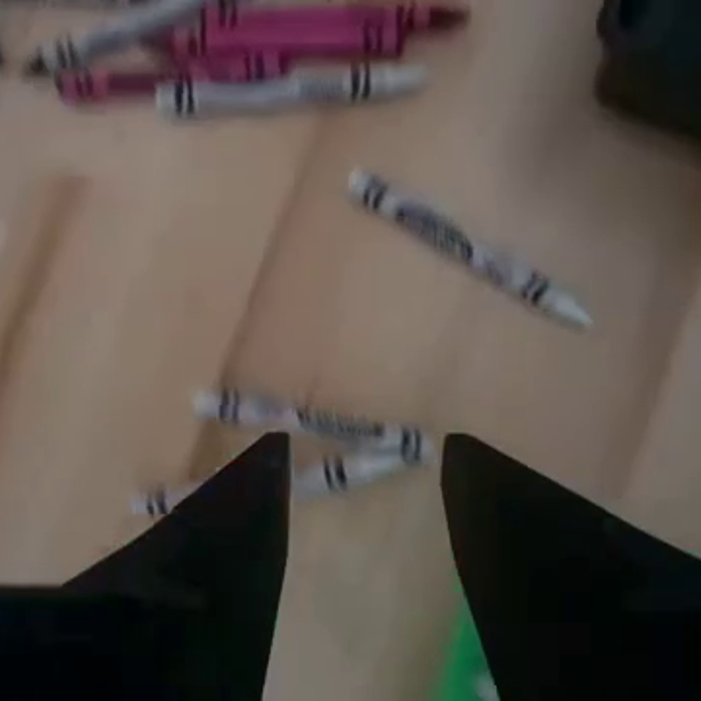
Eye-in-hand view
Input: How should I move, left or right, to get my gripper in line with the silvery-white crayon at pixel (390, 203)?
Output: The silvery-white crayon at pixel (390, 203)? right.
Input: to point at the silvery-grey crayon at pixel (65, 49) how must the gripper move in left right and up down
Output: That's 10.0 cm to the left and 8.2 cm up.
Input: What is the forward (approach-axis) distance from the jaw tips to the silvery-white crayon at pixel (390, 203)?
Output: That'd be 12.0 cm.
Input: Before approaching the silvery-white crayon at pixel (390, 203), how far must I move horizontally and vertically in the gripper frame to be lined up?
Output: Aligning the claw with the silvery-white crayon at pixel (390, 203) in the tool frame takes 1.5 cm to the right and 3.1 cm up.
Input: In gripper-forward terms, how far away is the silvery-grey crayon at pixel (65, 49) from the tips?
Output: 15.1 cm along the approach axis.
